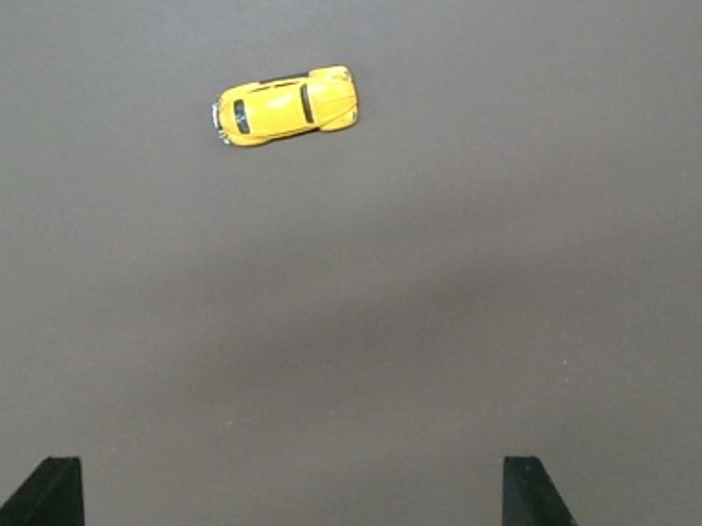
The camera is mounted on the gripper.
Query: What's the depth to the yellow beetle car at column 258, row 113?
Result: 0.53 m
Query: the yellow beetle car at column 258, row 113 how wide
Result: 0.05 m
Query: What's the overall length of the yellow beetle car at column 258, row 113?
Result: 0.11 m
